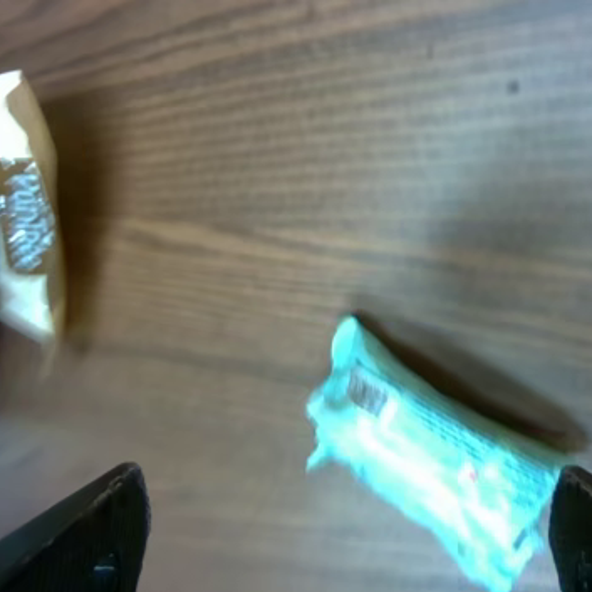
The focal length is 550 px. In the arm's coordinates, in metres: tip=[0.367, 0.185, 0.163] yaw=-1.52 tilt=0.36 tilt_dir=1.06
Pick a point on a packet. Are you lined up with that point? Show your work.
Packet: at (445, 463)
Where the gripper would land: (459, 291)
Offset right in the image ≈ 0.002 m
Offset up in the image ≈ -0.069 m
Image right, in the arm's axes = (cos(yaw), sin(yaw)) = (cos(-1.52), sin(-1.52)) = (0.051, -0.999)
Image up, in the arm's axes = (-sin(yaw), cos(yaw)) = (0.999, 0.051)
Move = offset right * image right + offset up * image up = 0.002 * (0.051, -0.999) + (-0.069) * (0.999, 0.051) = (-0.069, -0.006) m
New position = tip + move = (0.367, 0.185) + (-0.069, -0.006) = (0.298, 0.179) m
Distance to move = sqrt((-0.069)^2 + (-0.006)^2) = 0.069 m
Lined up (within 0.02 m)? 0.069 >= 0.02, so no
